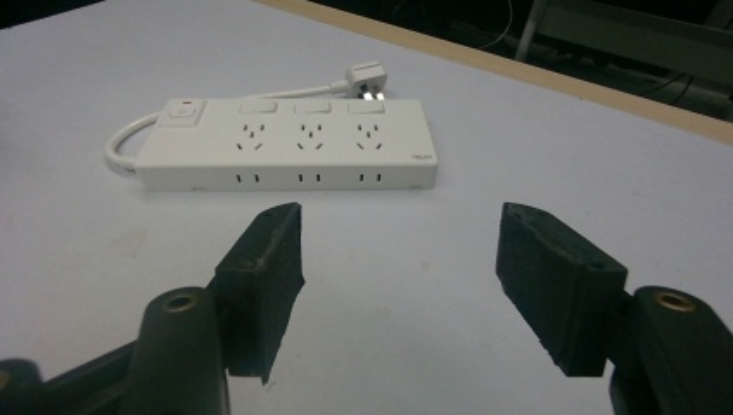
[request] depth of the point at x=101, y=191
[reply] approx. 10.7 in
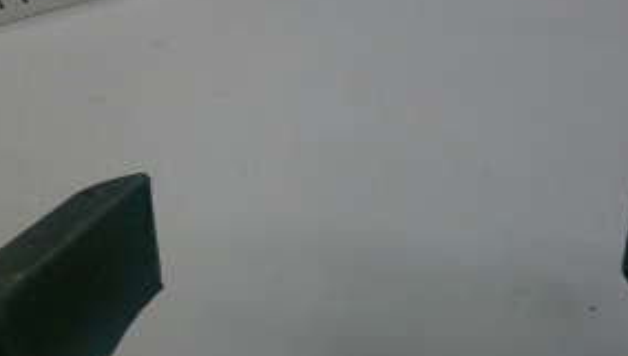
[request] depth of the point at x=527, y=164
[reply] approx. 6.4 in
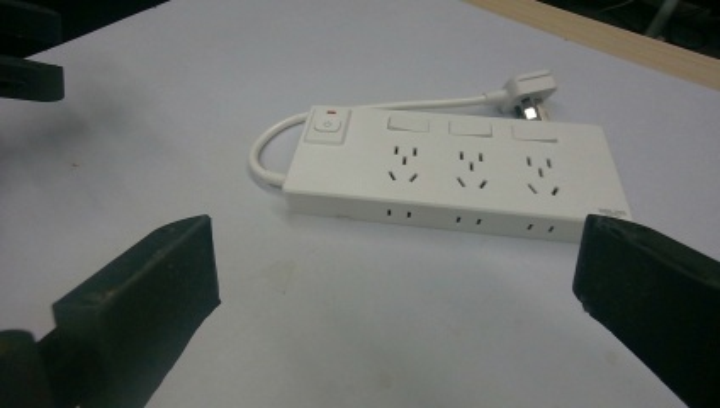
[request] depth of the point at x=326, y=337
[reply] approx. 8.1 in
